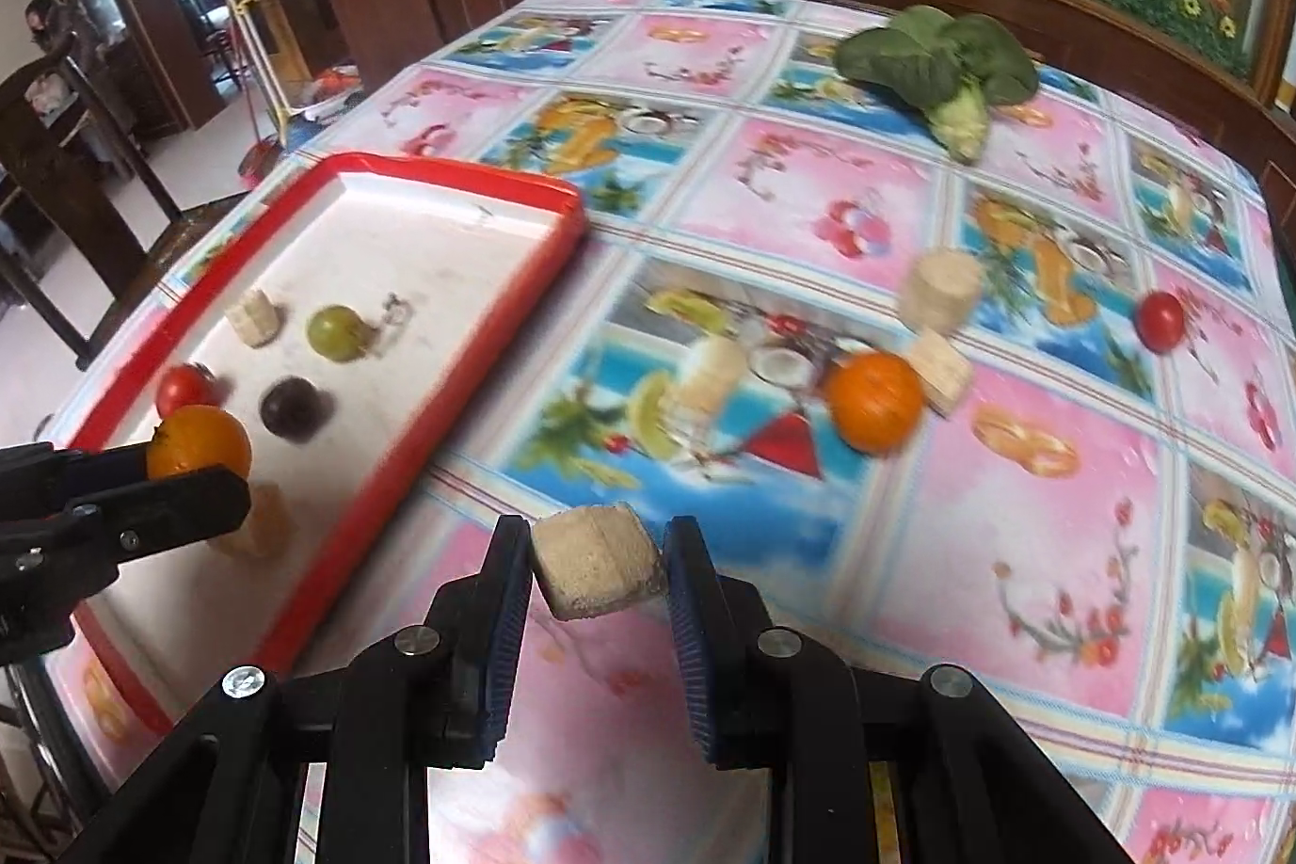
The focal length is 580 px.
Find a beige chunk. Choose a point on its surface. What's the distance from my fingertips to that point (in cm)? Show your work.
Where the fingertips would meet: at (595, 541), depth: about 12.9 cm
Beige chunk: at (597, 553), depth: about 10.3 cm
Ahead = object depth - fingertip depth = 10.3 - 12.9 = -2.6 cm
Right of the fingertips: about 0.0 cm
Down from the fingertips: about -0.5 cm
Total distance = sqrt(ahead^2 + right^2 + down^2) = sqrt((-2.6)^2 + 0.0^2 + (-0.5)^2) = 2.6 cm
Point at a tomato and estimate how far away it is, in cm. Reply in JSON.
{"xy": [184, 384], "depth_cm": 23.1}
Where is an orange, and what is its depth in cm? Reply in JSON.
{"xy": [874, 392], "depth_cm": 17.4}
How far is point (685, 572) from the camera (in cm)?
9.6
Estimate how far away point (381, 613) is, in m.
0.183
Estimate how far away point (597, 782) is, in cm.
14.2
